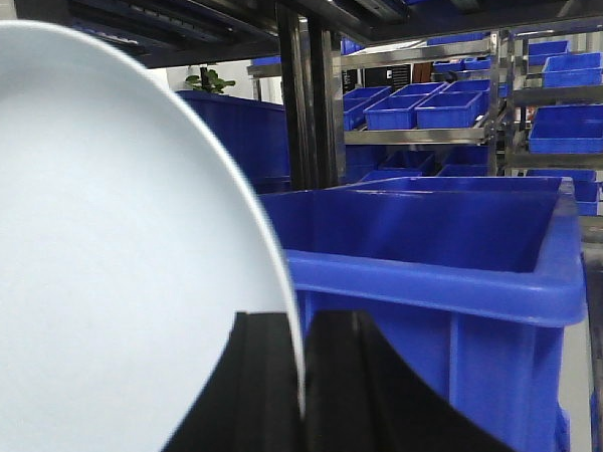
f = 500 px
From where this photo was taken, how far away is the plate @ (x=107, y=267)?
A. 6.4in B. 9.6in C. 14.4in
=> A
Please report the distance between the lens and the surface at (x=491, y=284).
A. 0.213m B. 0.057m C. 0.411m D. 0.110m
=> A
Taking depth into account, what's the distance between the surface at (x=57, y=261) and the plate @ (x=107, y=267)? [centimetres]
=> 2.0cm
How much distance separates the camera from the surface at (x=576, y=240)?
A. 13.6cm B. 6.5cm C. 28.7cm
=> C
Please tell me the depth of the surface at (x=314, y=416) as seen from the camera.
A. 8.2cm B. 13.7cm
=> A
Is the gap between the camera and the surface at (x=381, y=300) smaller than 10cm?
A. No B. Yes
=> A
